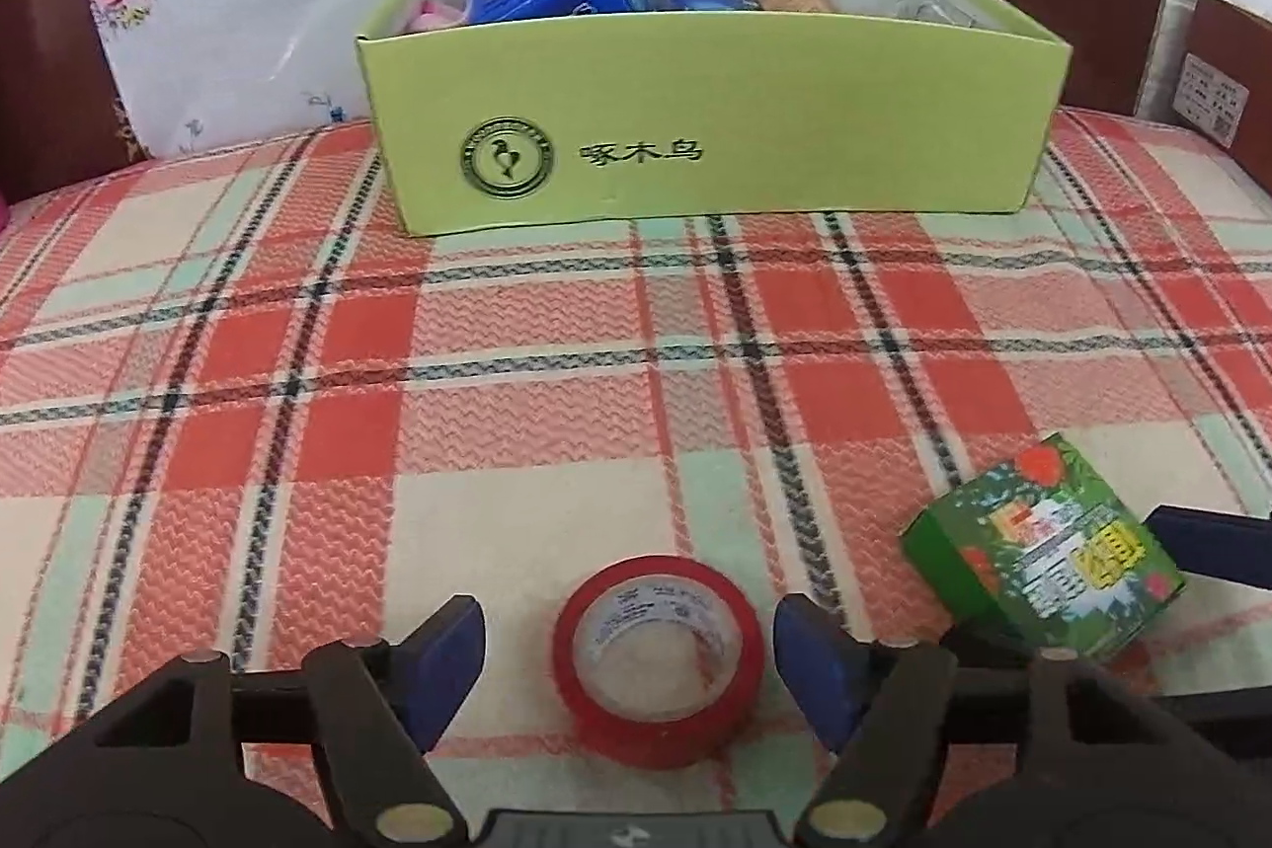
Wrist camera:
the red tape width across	4.6 cm
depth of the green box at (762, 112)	25.1 cm
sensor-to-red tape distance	16.7 cm
